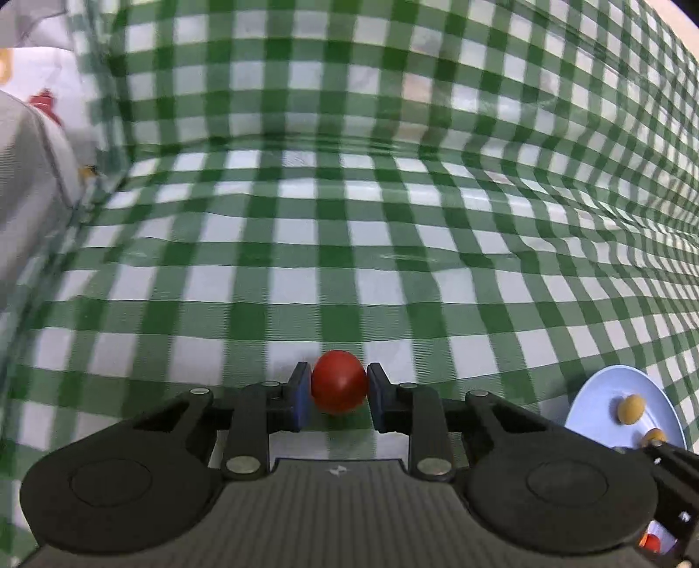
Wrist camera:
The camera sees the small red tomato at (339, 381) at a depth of 13.8 centimeters.
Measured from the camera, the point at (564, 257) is 29.0 centimeters away.
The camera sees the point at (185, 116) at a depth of 28.8 centimeters.
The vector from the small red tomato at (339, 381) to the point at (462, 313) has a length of 13.4 centimeters.
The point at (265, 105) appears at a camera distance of 30.0 centimeters.
